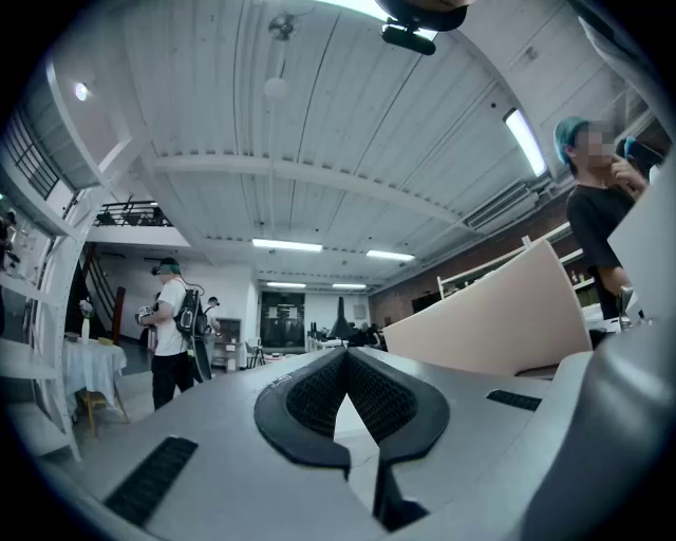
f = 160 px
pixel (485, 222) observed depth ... 237 cm
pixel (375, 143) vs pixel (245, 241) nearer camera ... Pixel (375, 143)
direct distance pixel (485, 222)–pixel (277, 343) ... 658 cm
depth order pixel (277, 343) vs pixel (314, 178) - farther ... Pixel (277, 343)
